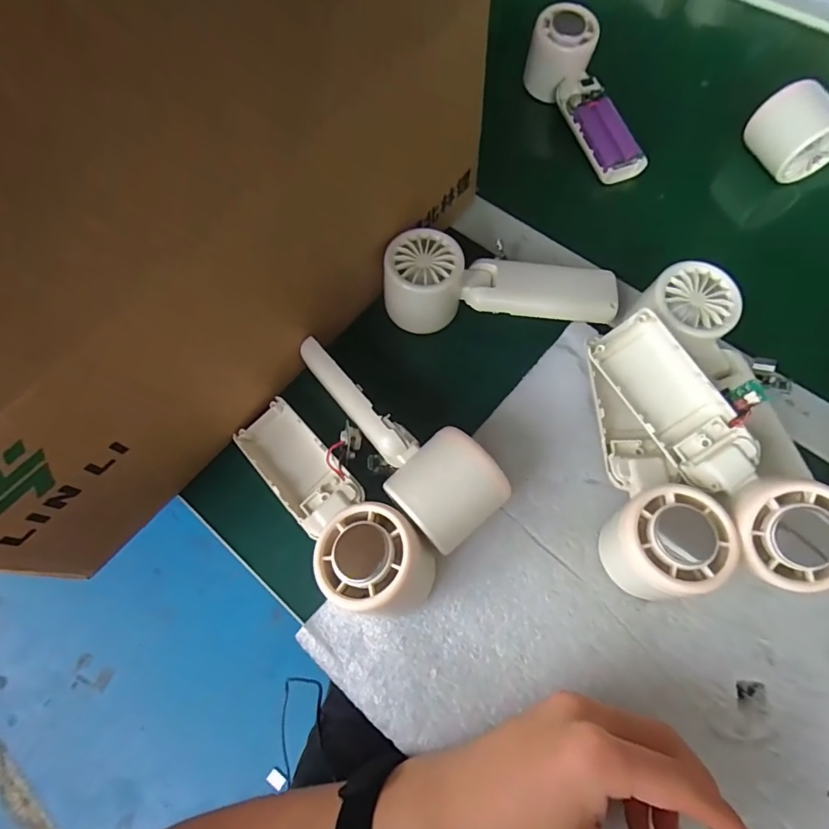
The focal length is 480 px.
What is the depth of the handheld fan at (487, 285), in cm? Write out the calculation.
Edge pixels: (384, 281), (616, 281)
Actual size ≈ 16.8 cm
Size in the image = 616 - 384 = 232 px
Distance from the camera = focal length * actual size / size in the image = 480 * 16.8 / 232 = 34.8 cm
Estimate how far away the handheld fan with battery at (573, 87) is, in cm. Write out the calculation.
Edge pixels: (545, 8), (609, 185)
Actual size ≈ 17.0 cm
Size in the image = sqrt((609 - 545)^2 + (185 - 8)^2) = 188 px
Distance from the camera = focal length * actual size / size in the image = 480 * 17.0 / 188 = 43.4 cm
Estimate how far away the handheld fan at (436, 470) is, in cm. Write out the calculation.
Edge pixels: (308, 337), (479, 526)
Actual size ≈ 15.9 cm
Size in the image = sqrt((479 - 308)^2 + (526 - 337)^2) = 255 px
Distance from the camera = focal length * actual size / size in the image = 480 * 15.9 / 255 = 29.9 cm
